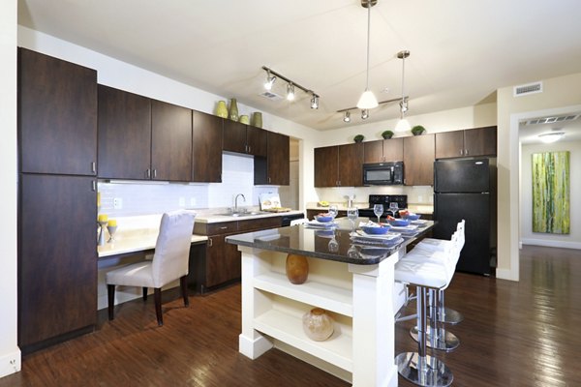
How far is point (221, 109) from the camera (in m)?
3.639
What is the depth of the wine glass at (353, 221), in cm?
218.4
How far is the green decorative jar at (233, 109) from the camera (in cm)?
378.1
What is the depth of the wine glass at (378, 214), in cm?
232.7
